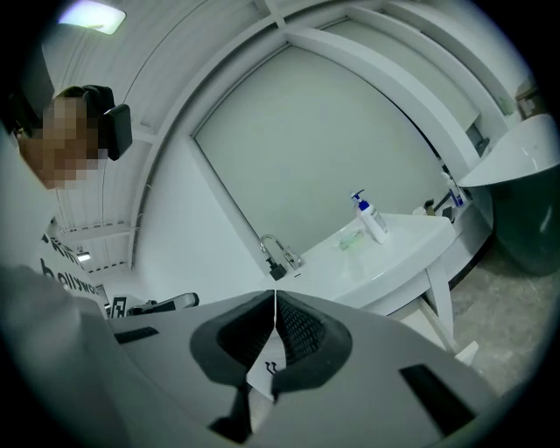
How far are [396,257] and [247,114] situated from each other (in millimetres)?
1458

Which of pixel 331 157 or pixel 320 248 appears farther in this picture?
pixel 331 157

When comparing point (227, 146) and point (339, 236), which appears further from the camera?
point (227, 146)

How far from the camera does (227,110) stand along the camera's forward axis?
1072 mm

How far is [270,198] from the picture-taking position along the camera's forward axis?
3.331 feet

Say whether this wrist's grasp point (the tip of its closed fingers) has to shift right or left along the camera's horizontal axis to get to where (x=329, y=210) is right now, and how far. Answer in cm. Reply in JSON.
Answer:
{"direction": "right", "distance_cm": 35.9}

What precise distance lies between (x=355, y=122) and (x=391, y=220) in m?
0.815

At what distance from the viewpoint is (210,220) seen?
1.018 m

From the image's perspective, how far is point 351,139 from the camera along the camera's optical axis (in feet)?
2.524

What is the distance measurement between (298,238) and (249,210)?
0.465 metres

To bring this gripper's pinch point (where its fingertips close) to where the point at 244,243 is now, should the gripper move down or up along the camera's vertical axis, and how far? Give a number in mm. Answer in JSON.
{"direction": "down", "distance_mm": 79}

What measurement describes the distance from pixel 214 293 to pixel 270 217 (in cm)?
91.1

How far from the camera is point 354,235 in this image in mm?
544

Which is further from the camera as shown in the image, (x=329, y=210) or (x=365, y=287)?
(x=329, y=210)

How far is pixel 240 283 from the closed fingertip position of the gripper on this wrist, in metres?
1.010

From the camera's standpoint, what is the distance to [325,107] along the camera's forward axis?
787 mm

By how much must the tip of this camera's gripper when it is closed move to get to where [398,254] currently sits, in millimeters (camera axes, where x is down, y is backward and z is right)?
(8, -115, 261)

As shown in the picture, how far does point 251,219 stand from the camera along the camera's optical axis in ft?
3.589

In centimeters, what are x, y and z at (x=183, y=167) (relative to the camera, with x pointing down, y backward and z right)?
(-58.6, -110.7, -96.7)

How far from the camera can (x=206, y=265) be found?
1.099m

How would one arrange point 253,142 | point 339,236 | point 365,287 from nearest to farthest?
point 365,287
point 339,236
point 253,142

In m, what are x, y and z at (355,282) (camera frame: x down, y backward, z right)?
(0.127, -0.259, 0.172)

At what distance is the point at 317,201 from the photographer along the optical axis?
905 mm

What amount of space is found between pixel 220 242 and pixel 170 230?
2.801ft

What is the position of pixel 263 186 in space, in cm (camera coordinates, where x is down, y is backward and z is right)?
(-30.7, -102.4, -12.0)

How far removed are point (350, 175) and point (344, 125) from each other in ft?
1.262

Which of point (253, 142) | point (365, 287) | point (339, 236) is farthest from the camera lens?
point (253, 142)
